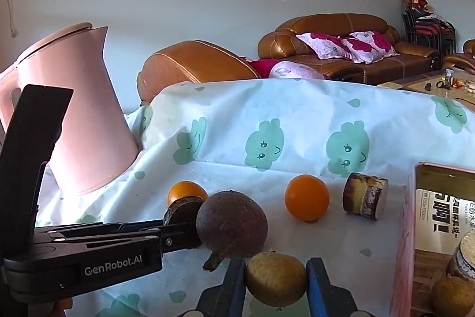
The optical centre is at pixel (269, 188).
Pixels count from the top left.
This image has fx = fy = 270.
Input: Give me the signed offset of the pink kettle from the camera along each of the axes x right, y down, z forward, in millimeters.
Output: -231, -62, 292
